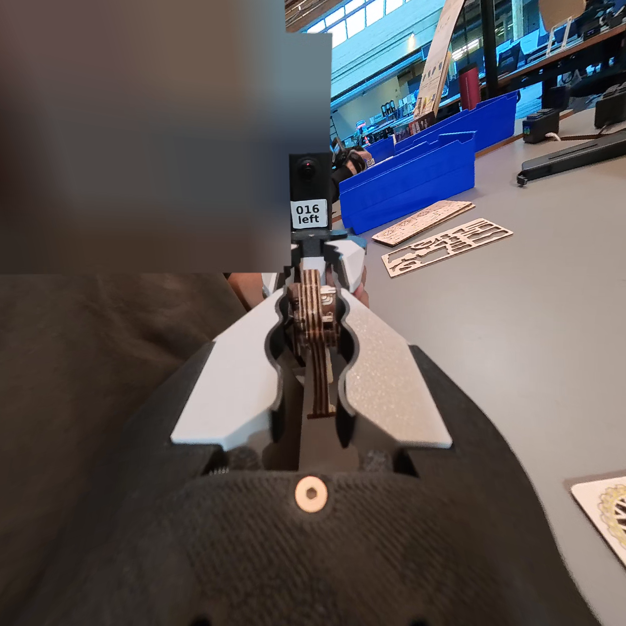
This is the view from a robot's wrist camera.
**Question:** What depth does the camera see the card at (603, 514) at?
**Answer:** 12.4 cm or so.

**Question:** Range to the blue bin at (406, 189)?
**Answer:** Maybe 56.3 cm.

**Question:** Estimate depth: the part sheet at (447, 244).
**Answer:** It's 40.2 cm away.

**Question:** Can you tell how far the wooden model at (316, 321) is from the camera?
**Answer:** It's 13.7 cm away.

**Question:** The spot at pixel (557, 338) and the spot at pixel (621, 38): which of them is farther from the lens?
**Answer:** That's the spot at pixel (621, 38).

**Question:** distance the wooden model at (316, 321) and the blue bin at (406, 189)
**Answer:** Roughly 54.2 cm in a straight line.

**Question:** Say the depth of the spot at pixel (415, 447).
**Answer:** Close to 6.2 cm.

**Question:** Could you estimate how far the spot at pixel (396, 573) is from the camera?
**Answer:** It's about 4.1 cm away.

